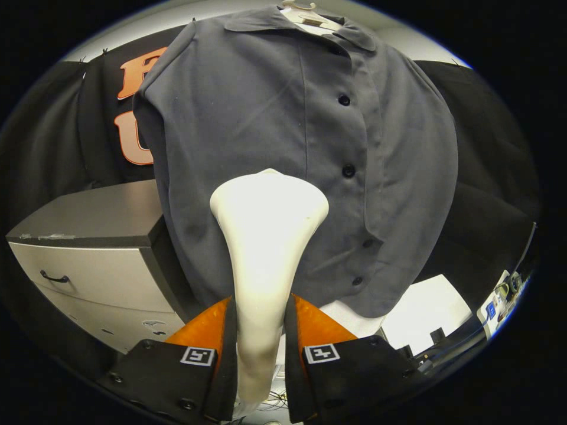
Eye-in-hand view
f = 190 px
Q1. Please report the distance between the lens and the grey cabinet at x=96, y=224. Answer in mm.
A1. 227 millimeters or so.

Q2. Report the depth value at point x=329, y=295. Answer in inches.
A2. Roughly 11.3 inches from the viewpoint.

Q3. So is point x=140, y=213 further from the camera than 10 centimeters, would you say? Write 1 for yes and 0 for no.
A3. 1

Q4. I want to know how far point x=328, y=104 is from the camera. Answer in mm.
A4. Maybe 195 millimeters.

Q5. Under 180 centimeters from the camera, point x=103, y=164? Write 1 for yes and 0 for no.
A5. 1

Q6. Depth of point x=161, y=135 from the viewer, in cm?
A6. It's 17.0 centimeters away.

